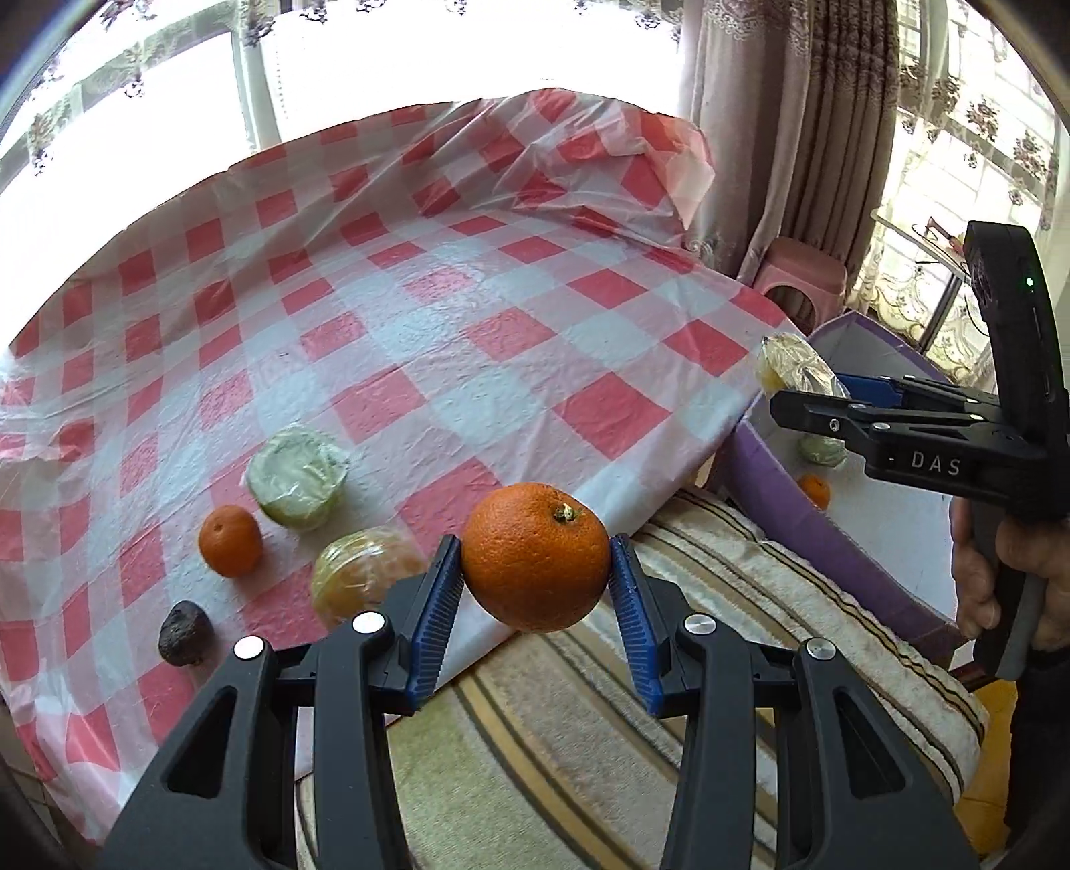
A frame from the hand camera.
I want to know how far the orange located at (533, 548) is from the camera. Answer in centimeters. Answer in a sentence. Looking through the camera, the orange located at (533, 548) is about 10.0 centimeters away.
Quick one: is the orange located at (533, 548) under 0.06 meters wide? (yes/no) yes
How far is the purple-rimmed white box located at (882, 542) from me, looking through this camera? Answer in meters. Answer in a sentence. From the lens, the purple-rimmed white box located at (882, 542) is about 0.295 meters away.
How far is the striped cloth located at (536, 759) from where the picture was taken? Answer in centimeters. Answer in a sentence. The range from the camera to the striped cloth located at (536, 759) is 12.0 centimeters.
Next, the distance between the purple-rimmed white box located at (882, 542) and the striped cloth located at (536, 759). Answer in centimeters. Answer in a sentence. The straight-line distance between the purple-rimmed white box located at (882, 542) and the striped cloth located at (536, 759) is 38.6 centimeters.
